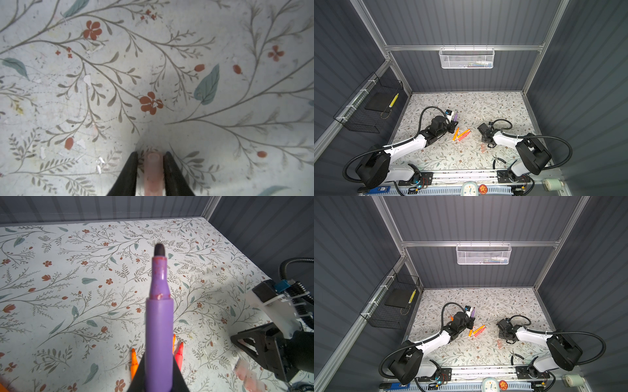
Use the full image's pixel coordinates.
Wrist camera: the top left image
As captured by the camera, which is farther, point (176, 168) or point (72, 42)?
point (72, 42)

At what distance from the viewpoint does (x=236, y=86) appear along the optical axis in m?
0.092

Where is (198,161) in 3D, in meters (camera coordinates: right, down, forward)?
(0.041, 0.053, 0.095)

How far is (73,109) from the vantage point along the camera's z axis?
0.096 m

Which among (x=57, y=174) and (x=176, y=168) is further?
(x=57, y=174)

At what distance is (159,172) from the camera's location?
95mm

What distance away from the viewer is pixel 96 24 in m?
0.092

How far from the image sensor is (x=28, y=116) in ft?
0.319

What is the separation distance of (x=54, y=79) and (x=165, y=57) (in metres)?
0.097

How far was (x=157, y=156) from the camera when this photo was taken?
9.6 centimetres

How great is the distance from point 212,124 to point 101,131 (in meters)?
0.096

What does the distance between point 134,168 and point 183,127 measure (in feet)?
0.158

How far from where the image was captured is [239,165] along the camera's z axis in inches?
3.72

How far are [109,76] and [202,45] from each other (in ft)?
0.268

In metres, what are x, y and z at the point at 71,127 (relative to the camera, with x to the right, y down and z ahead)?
(-0.070, 0.026, 0.097)

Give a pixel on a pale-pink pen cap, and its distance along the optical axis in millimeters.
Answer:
[154,173], 95 millimeters

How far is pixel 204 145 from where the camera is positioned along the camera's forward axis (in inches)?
3.71
